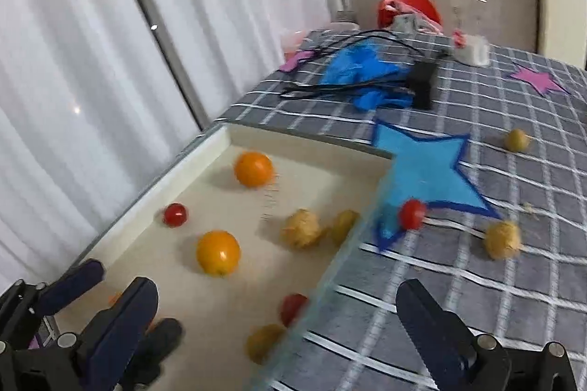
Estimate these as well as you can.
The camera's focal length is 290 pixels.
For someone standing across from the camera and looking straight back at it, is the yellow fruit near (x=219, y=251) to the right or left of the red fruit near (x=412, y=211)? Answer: Right.
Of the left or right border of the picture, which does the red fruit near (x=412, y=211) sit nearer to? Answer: Right.
